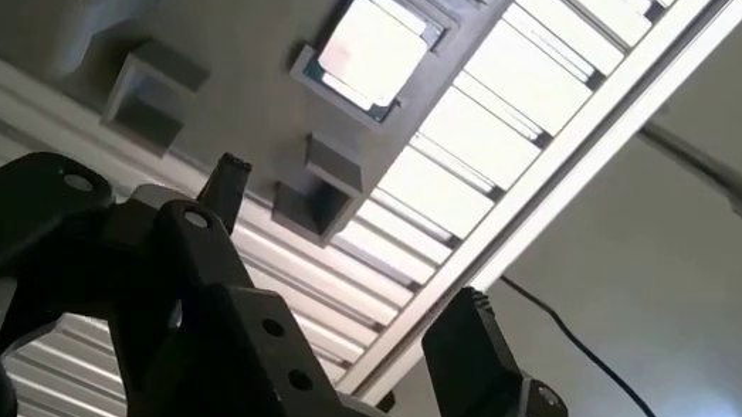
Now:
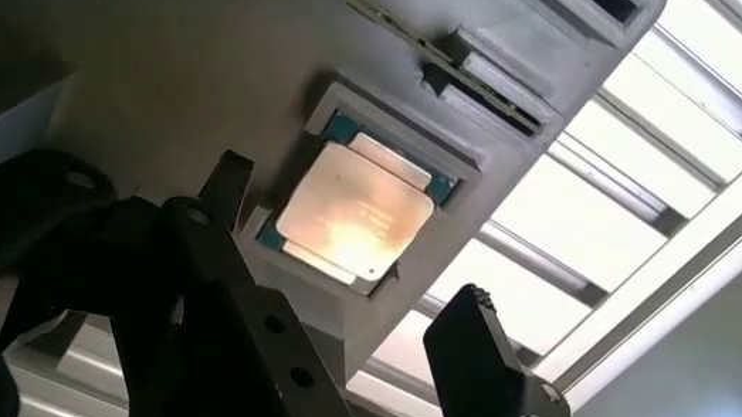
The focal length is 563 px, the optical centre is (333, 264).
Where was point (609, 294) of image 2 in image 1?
[553, 137]
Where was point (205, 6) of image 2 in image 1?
out of view
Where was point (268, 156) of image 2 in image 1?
[311, 15]
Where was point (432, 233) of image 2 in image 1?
[426, 70]
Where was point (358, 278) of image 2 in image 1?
[373, 105]
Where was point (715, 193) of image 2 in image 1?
[624, 56]
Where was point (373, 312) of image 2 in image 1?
[383, 138]
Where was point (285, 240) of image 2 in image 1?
[324, 72]
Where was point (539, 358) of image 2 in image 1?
[502, 193]
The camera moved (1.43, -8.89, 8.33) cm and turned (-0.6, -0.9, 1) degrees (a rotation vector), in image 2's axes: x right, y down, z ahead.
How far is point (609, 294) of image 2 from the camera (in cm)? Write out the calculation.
Same point in image 1: (553, 137)
Lens distortion: small
Corrected for the turn = (553, 137) rotated by (0.6, 0.9, -1) degrees = (561, 126)
Parallax in y = 126 - 294 = -168 px
Pixels from centre = 126 - 264 = -138 px
Depth = (focal length * move down - pixels from centre * move ahead) / parallax = (563 * (-8.89) - (-138) * 8.33) / (-168) = (-5005.07 - (-1149.54)) / (-168) = -3855.53 / (-168) = 22.9 cm
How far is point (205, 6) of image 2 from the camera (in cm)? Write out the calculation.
Same point in image 1: out of view, so can't triangulate
Depth ~ 16.4 cm
